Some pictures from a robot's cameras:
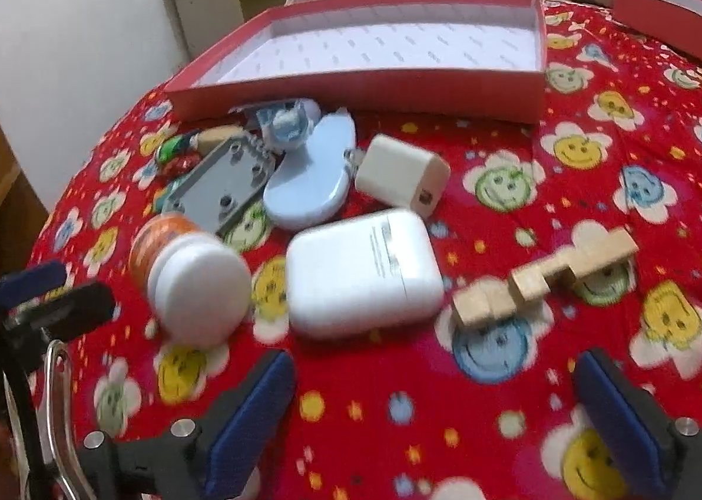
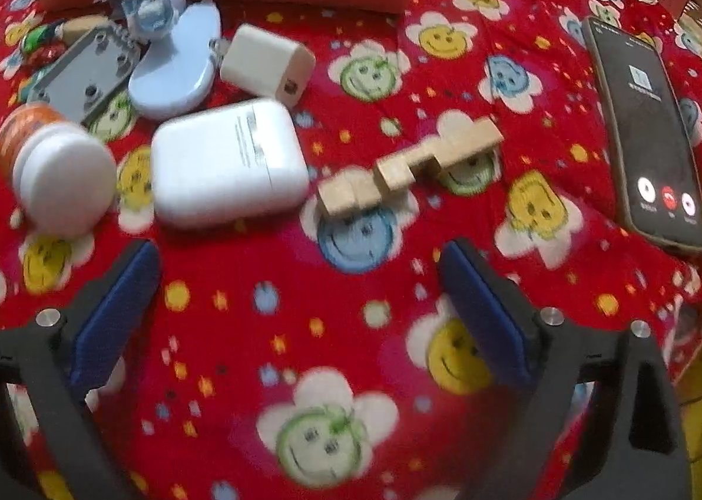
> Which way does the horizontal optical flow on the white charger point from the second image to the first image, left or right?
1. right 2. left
1
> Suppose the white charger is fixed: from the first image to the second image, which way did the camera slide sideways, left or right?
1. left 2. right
2
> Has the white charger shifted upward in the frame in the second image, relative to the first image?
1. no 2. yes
2
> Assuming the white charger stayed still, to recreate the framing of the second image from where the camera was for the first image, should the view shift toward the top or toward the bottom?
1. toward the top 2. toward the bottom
2
